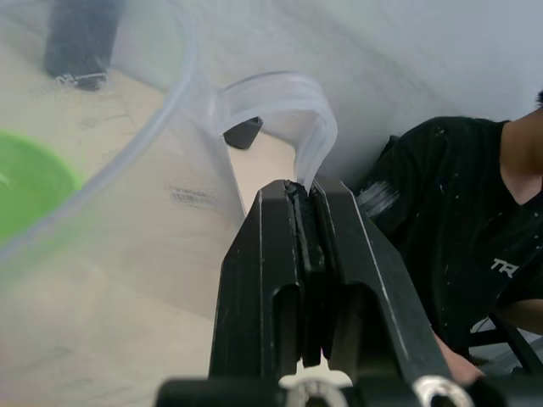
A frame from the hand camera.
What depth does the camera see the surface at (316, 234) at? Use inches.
2.7 in
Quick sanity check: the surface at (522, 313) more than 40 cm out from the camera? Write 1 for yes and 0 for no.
1
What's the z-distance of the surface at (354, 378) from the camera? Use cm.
6.3 cm
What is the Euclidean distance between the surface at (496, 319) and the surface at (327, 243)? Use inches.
37.2 in
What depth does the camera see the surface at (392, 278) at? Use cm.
6.0 cm
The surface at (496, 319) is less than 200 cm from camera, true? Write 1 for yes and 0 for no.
1
